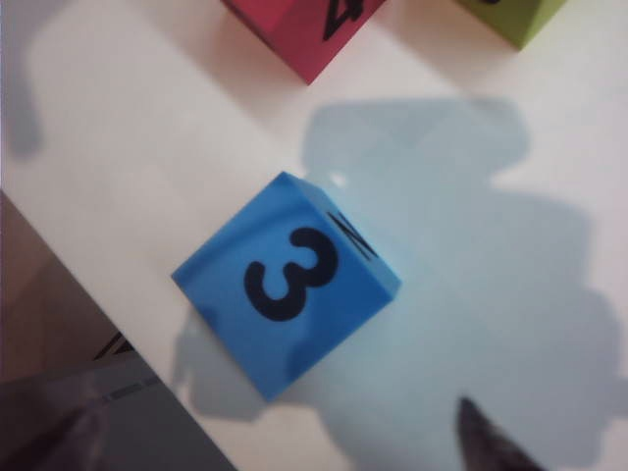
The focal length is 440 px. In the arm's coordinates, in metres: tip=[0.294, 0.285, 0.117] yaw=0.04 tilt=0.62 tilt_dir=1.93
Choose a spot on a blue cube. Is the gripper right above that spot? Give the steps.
Blue cube: at (285, 285)
Going straight down, the gripper lands at: (317, 365)
Offset right in the image ≈ -0.010 m
Offset up in the image ≈ 0.023 m
Image right, in the arm's axes = (cos(yaw), sin(yaw)) = (cos(0.04), sin(0.04)) = (0.999, 0.040)
Image up, in the arm's axes = (-sin(yaw), cos(yaw)) = (-0.040, 0.999)
Move = offset right × image right + offset up × image up = -0.010 × (0.999, 0.040) + 0.023 × (-0.040, 0.999) = (-0.011, 0.023) m
New position = tip + move = (0.294, 0.285) + (-0.011, 0.023) = (0.283, 0.308) m
Length of the move = √((-0.011)² + 0.023²) = 0.025 m
Lined up (within 0.02 m)? 0.025 ≥ 0.02, so no
